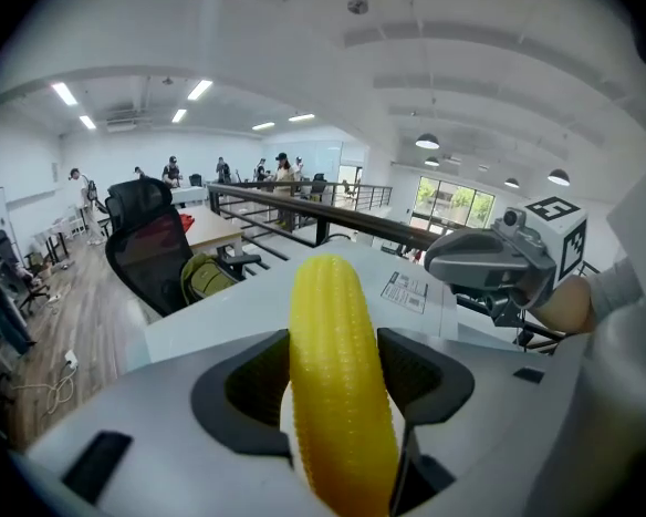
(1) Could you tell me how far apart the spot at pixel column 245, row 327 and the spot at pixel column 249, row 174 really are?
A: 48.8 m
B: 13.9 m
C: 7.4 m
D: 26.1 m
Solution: C: 7.4 m
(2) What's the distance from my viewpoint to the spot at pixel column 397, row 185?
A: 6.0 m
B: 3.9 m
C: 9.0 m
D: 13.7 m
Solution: A: 6.0 m
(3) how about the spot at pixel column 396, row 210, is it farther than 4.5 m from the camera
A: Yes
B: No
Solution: A: Yes
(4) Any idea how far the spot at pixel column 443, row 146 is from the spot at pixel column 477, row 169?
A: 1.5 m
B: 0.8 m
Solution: A: 1.5 m
